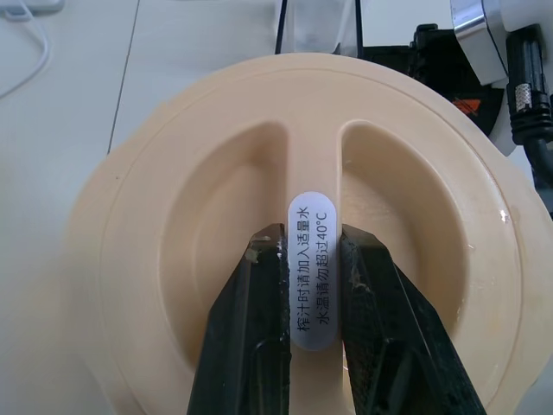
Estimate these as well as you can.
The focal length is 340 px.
(1) Could you check which is nearer to the camera, the point at (x=268, y=350) or the point at (x=60, y=13)?
Solution: The closer one is the point at (x=268, y=350).
(2) Camera distance of the point at (x=200, y=140)? (Unit: cm)
Solution: I'd say 10.6 centimetres.
(3) what is distance between the point at (x=490, y=160) and the point at (x=143, y=205)
(Unit: cm)
Solution: I'd say 10.5 centimetres.
(4) Looking at this photo, what's the depth of the point at (x=490, y=160)? (Unit: cm)
Solution: 10.4 centimetres or so.
(5) Depth of the point at (x=155, y=347) from the viewer? (Unit: cm)
Solution: The point at (x=155, y=347) sits about 8.9 centimetres away.
(6) how far away is the point at (x=524, y=233) from the camera in this shot
(Unit: cm)
Solution: Depth: 9.7 centimetres.
(7) Camera-to-point at (x=143, y=205) range? (Unit: cm)
Solution: The depth is 9.9 centimetres.
